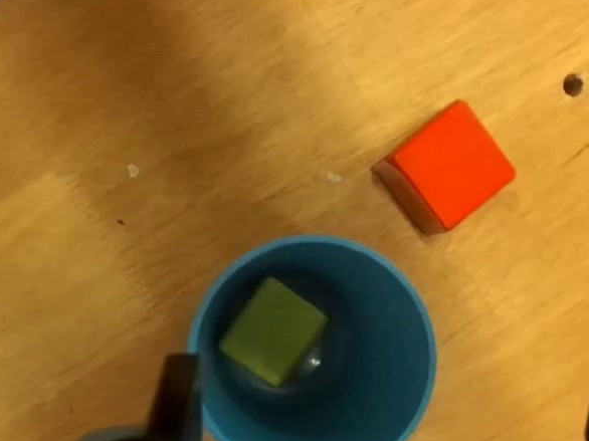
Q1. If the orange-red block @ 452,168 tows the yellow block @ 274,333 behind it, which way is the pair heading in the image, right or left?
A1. right

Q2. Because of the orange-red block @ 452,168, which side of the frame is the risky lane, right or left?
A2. right

